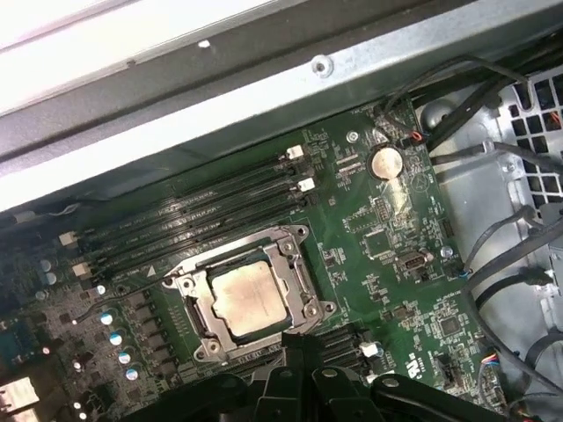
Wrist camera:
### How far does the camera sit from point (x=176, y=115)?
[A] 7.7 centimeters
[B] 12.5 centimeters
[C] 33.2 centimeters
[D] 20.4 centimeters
[A]

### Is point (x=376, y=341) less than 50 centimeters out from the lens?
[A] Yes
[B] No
[A]

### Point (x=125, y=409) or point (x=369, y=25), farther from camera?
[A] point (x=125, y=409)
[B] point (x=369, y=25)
[A]

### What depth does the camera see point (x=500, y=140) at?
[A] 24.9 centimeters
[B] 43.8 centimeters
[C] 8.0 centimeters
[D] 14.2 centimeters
[A]

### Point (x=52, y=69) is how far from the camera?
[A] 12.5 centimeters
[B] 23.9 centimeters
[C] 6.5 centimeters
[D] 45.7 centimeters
[B]

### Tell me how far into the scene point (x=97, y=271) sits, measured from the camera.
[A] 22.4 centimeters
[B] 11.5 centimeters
[A]

